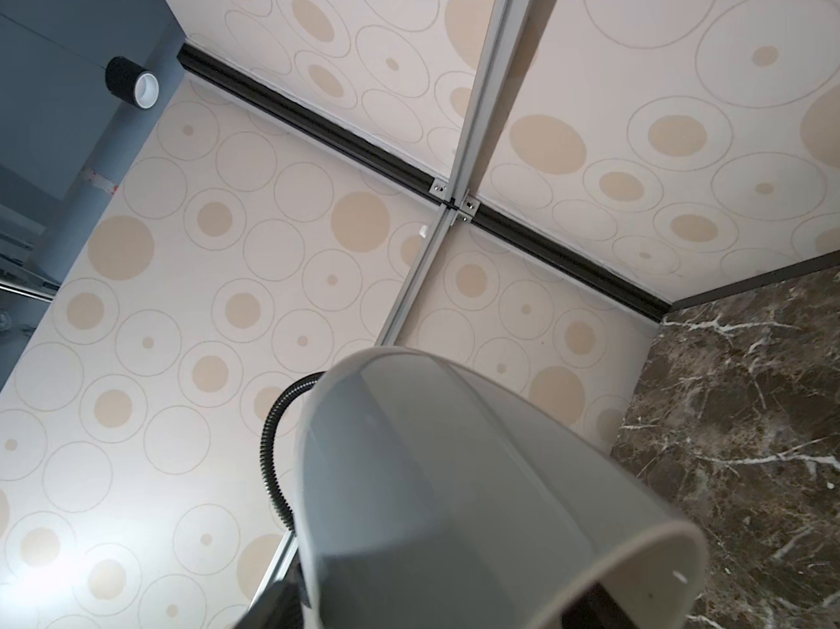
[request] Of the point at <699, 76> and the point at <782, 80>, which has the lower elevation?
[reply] The point at <782, 80>
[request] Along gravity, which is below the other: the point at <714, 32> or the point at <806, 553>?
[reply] The point at <806, 553>
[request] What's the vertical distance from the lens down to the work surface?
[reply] 368 mm
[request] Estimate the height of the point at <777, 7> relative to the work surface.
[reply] 226 mm
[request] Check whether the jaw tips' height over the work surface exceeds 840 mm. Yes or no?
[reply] No
